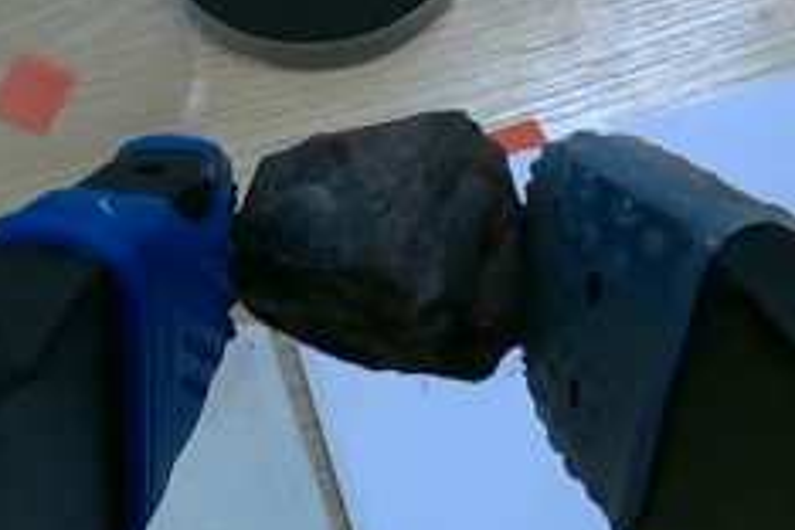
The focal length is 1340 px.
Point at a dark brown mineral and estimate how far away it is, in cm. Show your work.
Location: (378, 239)
Edge pixels: (236, 246), (521, 246)
Size in pixels = 521 − 236 = 285 px
Physical size ≈ 3.1 cm
Depth = focal length × physical size / size in pixels = 1340 × 3.1 / 285 = 14.6 cm
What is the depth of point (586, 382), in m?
0.14
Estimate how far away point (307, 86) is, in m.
0.36
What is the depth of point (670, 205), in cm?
12.2
